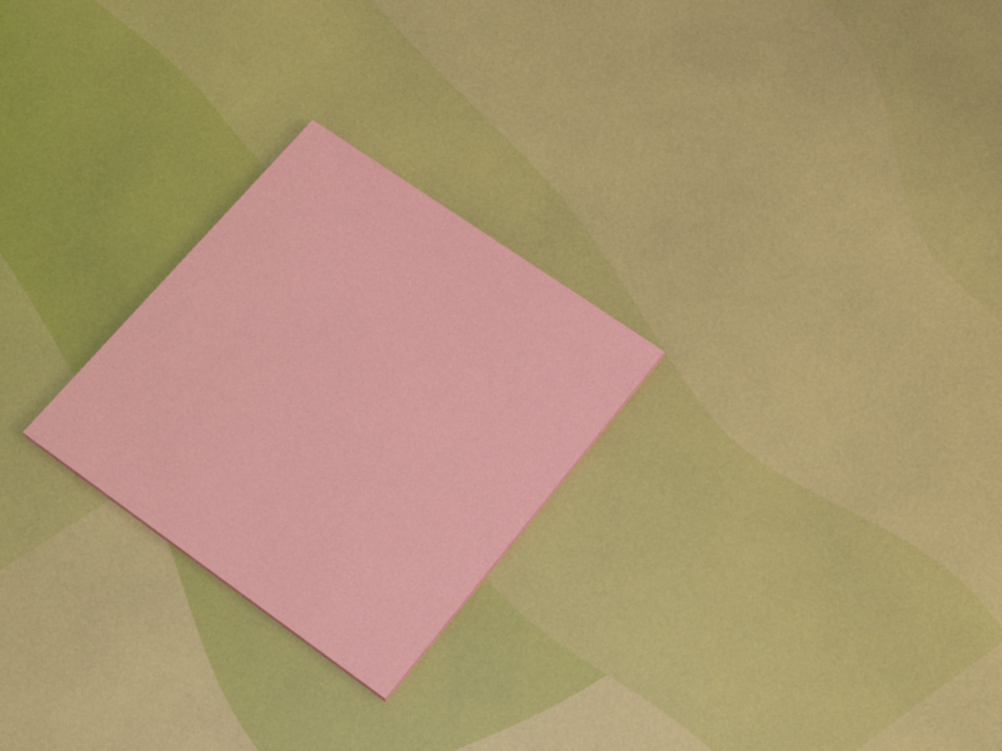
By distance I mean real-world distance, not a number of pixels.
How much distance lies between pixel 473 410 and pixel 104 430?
0.214ft

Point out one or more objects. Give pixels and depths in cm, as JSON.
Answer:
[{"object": "tile", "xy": [346, 405], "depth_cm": 40.5}]

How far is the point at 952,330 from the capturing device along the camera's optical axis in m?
0.415

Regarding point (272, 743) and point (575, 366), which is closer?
point (272, 743)

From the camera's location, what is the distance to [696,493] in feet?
1.313

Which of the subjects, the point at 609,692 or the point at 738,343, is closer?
the point at 609,692

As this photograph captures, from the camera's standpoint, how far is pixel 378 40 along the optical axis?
0.441 m

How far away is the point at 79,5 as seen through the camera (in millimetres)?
444

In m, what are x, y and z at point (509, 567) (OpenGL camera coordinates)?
(0.002, -0.033, -0.394)

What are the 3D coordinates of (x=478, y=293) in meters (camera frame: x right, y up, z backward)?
(-0.004, 0.015, -0.415)

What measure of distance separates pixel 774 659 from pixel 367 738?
70 mm

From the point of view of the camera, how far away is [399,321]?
412mm

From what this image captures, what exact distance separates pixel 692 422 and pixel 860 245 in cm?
4.8

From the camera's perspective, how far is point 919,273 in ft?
1.377

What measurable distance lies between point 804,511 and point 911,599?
0.024 meters

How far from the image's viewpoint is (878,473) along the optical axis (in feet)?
1.320

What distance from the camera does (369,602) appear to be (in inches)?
15.30
